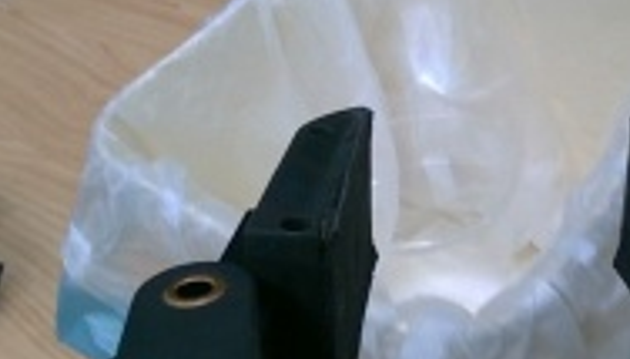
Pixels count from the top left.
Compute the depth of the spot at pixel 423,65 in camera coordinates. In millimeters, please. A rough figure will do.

304 mm

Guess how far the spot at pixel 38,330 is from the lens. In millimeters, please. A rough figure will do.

388 mm

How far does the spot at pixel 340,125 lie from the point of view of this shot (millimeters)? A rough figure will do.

98 mm

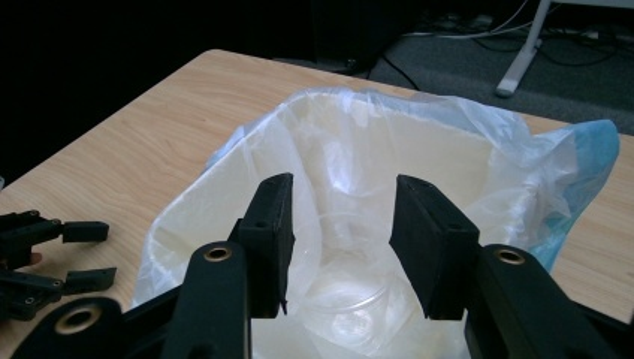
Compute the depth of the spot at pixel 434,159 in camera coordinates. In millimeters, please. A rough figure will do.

200 mm

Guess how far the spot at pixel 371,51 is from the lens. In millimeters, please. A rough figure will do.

1654 mm

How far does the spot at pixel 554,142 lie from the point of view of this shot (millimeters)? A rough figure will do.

141 mm

